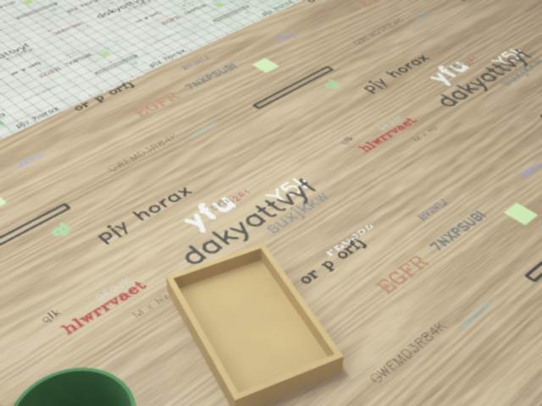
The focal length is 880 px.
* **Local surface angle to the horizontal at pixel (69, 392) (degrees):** 87
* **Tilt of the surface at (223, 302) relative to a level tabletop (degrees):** 0
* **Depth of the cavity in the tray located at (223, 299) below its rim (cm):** 1.5
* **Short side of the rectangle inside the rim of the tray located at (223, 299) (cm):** 8.6
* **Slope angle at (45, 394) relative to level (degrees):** 88
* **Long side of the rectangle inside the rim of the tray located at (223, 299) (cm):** 13.9
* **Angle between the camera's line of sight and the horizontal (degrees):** 41
